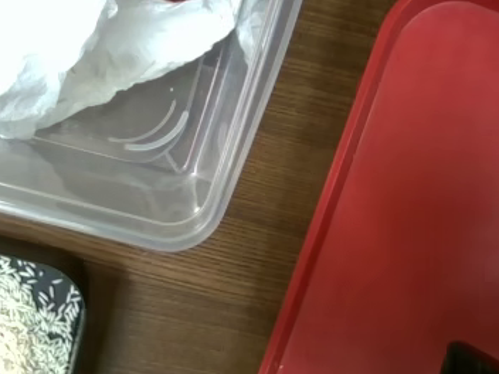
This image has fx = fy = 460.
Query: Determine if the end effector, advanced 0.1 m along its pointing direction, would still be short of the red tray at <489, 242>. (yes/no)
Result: yes
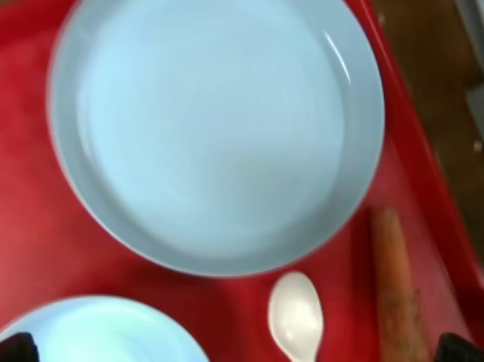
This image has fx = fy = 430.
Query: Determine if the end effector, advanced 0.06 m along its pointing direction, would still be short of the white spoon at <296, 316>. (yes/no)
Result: yes
